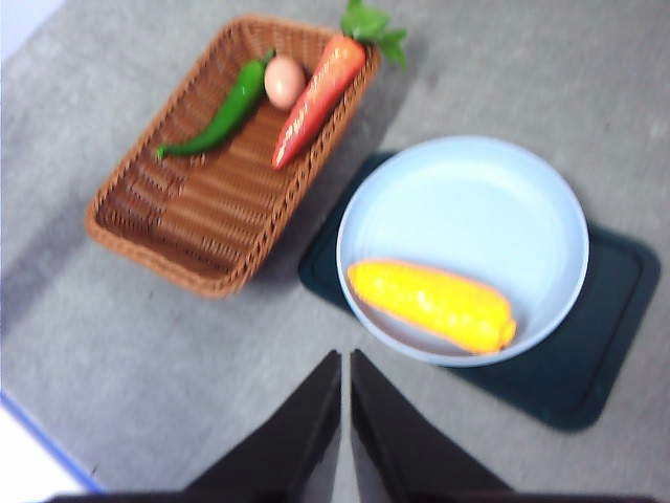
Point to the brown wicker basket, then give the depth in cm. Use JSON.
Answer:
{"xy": [199, 225], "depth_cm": 48.2}

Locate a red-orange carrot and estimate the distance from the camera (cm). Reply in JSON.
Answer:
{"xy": [320, 93], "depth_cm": 45.5}

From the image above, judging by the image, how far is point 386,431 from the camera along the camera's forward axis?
0.262 ft

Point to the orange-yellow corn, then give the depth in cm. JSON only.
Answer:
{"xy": [432, 303], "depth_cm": 35.3}

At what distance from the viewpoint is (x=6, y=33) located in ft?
2.346

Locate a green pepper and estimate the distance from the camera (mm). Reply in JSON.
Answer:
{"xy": [239, 104], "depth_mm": 512}

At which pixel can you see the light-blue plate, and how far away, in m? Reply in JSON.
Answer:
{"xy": [492, 199], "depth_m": 0.422}

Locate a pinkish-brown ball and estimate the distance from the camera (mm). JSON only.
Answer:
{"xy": [283, 82], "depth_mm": 497}

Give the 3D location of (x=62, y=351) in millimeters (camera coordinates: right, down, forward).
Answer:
(-276, 100, 466)

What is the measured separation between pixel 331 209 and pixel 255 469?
0.403 m

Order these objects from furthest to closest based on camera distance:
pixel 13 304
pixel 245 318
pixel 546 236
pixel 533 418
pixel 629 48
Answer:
pixel 13 304, pixel 629 48, pixel 245 318, pixel 546 236, pixel 533 418

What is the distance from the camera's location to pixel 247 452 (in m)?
0.075

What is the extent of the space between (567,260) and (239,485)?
1.189 feet

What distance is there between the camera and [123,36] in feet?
2.232

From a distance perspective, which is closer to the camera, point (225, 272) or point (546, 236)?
point (546, 236)

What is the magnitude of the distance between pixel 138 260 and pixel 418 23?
407mm

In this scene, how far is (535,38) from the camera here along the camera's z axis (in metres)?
0.504

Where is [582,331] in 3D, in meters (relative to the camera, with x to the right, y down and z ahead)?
(0.182, 0.062, 0.362)

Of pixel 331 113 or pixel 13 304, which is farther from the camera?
pixel 13 304

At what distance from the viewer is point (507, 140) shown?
1.499 ft

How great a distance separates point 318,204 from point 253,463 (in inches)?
16.18

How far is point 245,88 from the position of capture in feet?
1.687

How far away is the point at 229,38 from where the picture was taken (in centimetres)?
52.7
